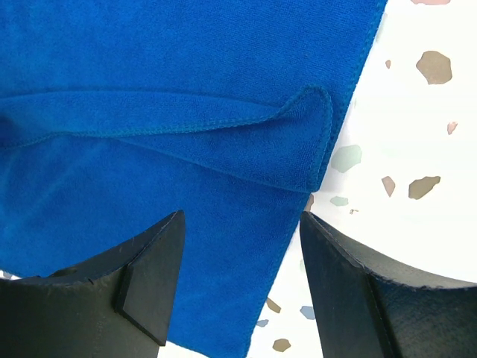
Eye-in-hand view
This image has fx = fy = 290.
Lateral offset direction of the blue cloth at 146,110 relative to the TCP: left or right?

Left

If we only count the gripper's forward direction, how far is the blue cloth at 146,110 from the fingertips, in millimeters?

86 millimeters

